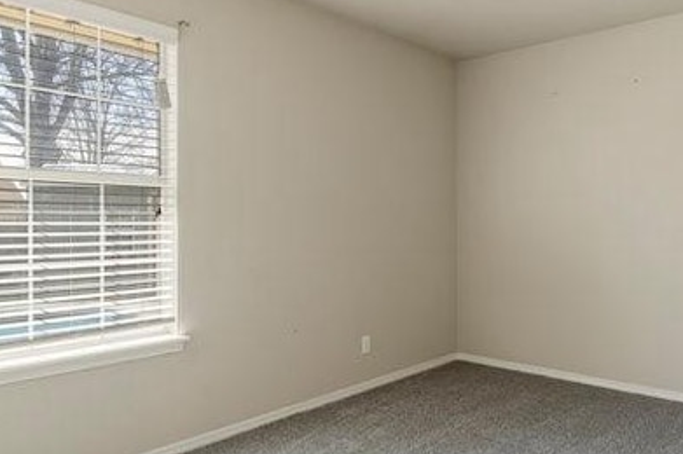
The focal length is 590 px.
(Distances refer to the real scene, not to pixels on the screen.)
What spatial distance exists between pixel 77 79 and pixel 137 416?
5.16ft

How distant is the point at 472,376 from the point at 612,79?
2344mm

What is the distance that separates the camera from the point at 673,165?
3.57 m

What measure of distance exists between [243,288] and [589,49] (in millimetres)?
2844

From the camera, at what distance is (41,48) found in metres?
2.67

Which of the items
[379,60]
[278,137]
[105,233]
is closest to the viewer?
[105,233]

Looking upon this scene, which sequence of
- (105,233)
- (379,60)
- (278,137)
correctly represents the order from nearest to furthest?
(105,233) < (278,137) < (379,60)

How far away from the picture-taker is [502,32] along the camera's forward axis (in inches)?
159

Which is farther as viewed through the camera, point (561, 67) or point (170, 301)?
point (561, 67)

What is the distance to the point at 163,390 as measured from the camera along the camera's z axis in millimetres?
3047

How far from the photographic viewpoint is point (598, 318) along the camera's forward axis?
13.0 ft

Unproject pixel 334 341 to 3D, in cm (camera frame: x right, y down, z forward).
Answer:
(-3, 74, 388)

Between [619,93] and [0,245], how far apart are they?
3.61 metres

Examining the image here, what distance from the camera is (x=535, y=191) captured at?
170 inches

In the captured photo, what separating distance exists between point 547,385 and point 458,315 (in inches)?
40.7

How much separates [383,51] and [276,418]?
8.37 feet

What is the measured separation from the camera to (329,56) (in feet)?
12.5

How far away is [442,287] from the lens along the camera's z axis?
15.5 ft

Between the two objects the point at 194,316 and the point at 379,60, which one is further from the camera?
the point at 379,60

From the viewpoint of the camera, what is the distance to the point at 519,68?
4382mm

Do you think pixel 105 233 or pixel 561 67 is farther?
pixel 561 67

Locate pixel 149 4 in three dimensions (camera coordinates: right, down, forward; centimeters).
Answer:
(-91, -107, 298)

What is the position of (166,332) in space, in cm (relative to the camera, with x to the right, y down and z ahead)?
(-86, 53, 310)
